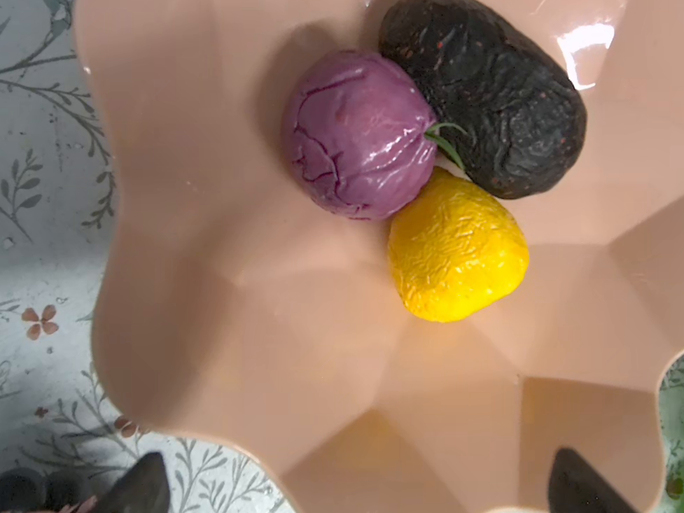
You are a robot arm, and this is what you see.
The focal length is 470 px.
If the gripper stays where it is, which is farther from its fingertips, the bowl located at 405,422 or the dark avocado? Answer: The dark avocado
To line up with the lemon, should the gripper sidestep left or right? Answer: Right
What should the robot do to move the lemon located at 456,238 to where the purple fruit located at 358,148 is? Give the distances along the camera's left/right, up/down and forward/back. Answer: 0.034 m left, then 0.028 m up, then 0.012 m back
